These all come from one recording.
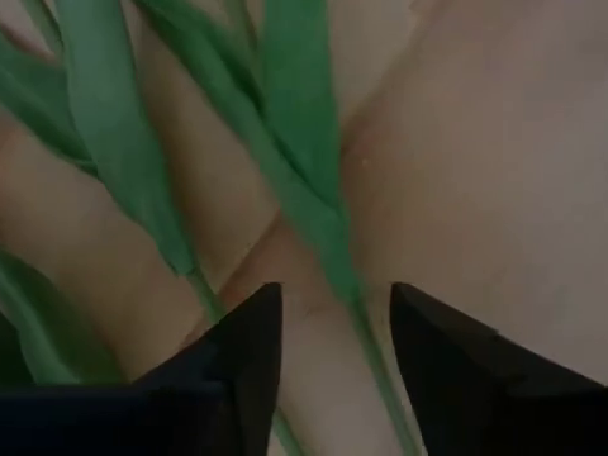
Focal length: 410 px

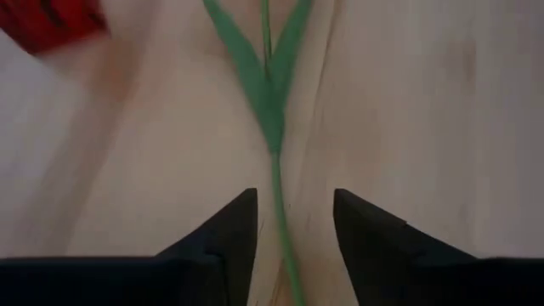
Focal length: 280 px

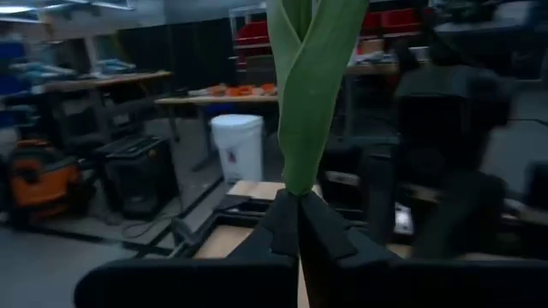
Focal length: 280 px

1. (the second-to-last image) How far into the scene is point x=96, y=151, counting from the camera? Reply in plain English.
I'd estimate 170 millimeters.
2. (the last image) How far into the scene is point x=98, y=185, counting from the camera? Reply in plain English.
Its depth is about 2415 millimeters.
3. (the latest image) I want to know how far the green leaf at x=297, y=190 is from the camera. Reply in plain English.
That's 103 millimeters.
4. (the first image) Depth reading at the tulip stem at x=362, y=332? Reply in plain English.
I'd say 124 millimeters.
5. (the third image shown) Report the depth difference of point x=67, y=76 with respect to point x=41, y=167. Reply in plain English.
Depth difference is 946 millimeters.
